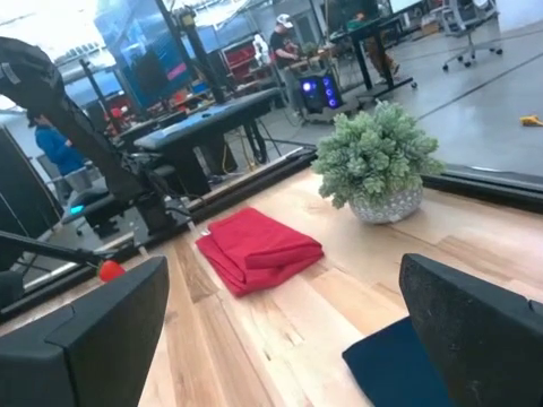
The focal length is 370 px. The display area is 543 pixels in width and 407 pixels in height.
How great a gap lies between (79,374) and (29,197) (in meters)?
4.822

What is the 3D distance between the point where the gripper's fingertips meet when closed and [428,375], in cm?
21.4

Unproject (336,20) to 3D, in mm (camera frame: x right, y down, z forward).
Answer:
(732, -2076, 4211)

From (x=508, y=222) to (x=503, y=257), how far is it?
2.44 inches

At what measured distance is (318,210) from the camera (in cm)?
60.0

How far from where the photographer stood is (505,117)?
2.834m

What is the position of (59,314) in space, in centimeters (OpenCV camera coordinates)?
(-4.0, 2.1, 6.7)

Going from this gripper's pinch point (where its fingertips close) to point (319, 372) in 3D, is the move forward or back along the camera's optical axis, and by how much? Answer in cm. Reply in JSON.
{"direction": "forward", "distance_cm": 20.1}

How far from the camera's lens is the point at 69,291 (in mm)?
688

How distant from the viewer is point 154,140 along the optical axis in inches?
46.84

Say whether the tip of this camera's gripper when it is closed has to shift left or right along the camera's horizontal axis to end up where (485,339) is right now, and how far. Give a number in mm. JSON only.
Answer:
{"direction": "right", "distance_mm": 39}

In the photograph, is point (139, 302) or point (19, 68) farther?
point (19, 68)

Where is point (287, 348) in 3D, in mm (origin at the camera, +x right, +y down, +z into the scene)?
(15, 138, 348)

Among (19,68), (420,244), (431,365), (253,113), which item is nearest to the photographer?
(431,365)

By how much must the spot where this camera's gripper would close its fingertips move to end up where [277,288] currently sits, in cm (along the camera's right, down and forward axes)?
(0.3, 8.4, 33.3)

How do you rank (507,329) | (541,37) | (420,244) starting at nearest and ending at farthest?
(507,329), (420,244), (541,37)

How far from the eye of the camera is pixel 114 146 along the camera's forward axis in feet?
2.140

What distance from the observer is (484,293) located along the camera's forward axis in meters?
0.080

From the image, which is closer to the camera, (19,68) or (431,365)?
(431,365)

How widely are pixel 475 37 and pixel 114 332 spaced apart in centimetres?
594.1

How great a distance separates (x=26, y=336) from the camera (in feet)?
0.193

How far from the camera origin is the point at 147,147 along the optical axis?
1186 mm

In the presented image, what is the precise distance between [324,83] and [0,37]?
402.7cm

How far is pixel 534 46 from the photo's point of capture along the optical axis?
164.63 inches

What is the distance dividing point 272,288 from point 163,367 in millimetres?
150

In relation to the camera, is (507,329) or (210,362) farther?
(210,362)

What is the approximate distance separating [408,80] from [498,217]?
508.4cm
